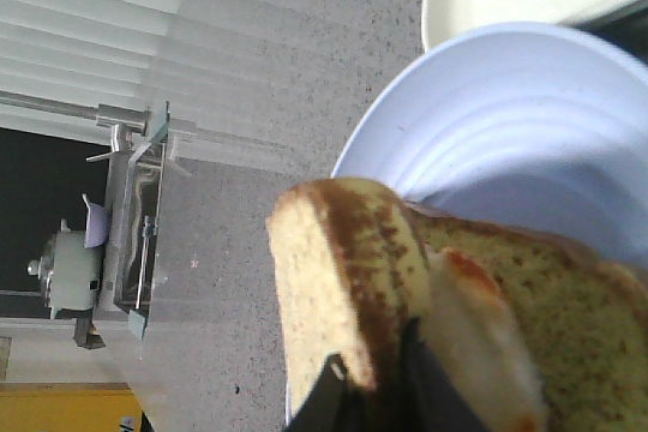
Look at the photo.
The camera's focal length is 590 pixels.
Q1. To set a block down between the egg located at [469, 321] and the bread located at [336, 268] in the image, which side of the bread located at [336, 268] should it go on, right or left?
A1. Right

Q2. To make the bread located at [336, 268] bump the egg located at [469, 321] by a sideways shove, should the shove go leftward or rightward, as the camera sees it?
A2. Rightward

